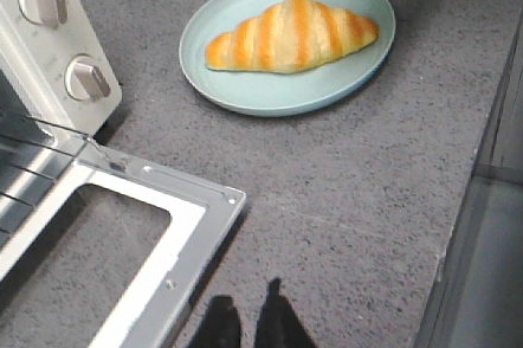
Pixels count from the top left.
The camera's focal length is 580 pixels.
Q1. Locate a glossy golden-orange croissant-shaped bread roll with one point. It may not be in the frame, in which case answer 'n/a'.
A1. <294, 34>

